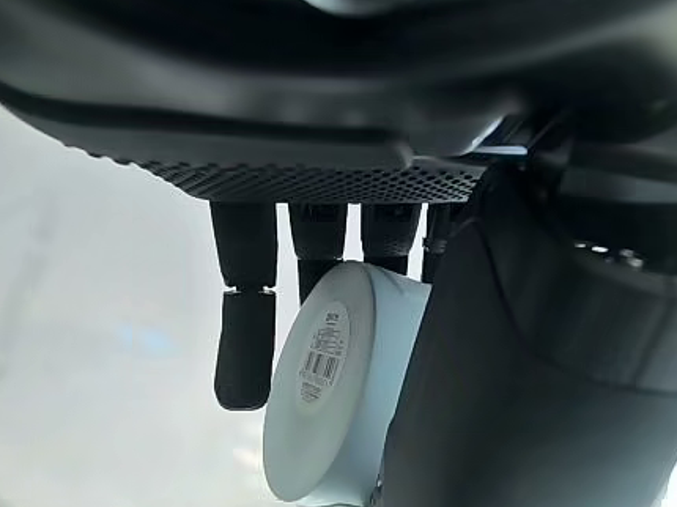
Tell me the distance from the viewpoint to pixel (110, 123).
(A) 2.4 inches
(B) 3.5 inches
(A)
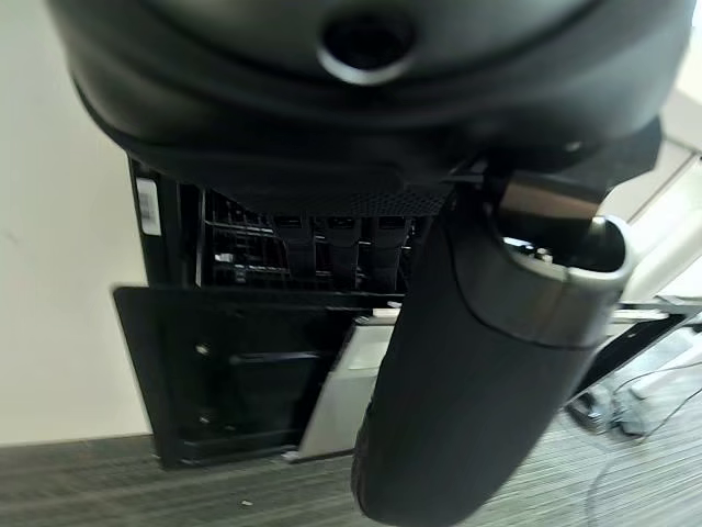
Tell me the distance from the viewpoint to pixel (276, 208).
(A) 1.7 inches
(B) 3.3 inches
(B)
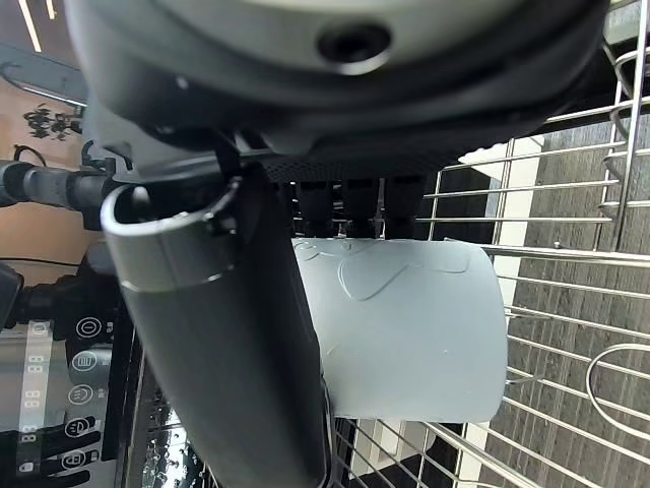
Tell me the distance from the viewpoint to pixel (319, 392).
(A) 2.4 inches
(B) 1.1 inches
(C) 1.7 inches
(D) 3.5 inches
(D)
